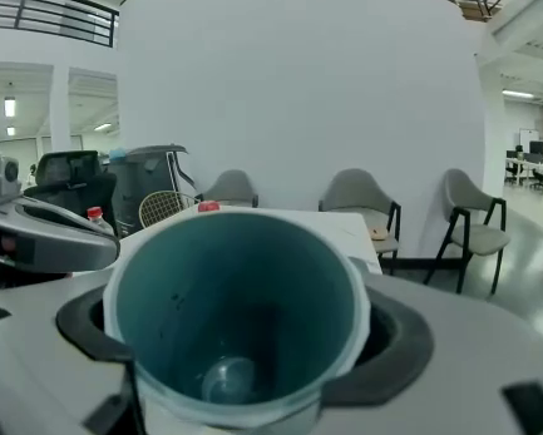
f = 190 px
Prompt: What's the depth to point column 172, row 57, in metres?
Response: Around 1.38 m

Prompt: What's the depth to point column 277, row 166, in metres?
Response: Around 1.50 m

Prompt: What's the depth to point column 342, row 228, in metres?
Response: Around 0.59 m

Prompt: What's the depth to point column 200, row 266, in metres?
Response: Around 0.09 m

